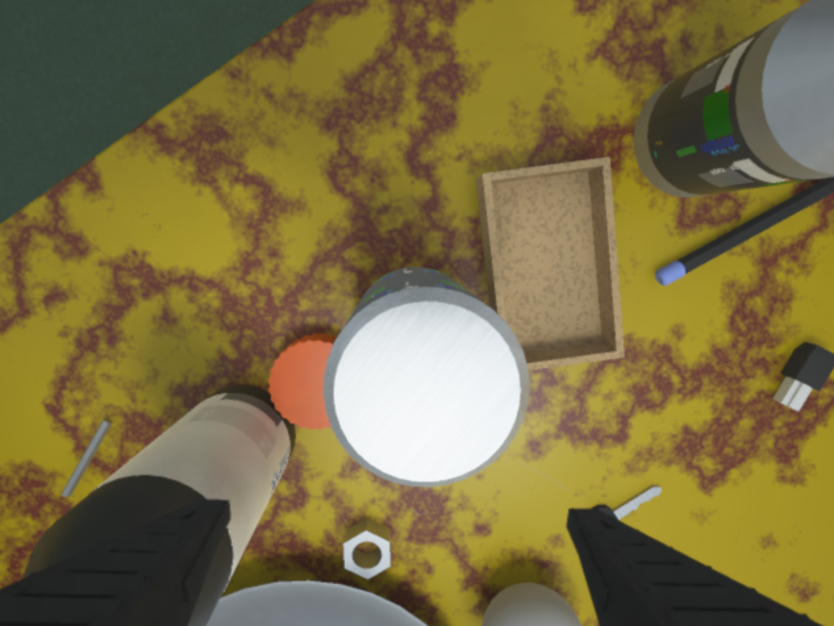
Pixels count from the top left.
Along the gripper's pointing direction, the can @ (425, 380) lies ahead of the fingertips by 0.063 m.
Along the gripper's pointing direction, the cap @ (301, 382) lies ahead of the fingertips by 0.160 m.
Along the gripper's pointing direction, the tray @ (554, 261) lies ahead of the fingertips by 0.188 m.
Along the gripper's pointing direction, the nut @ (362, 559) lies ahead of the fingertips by 0.156 m.
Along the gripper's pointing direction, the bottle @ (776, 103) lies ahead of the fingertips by 0.104 m.
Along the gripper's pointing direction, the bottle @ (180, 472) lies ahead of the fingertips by 0.076 m.
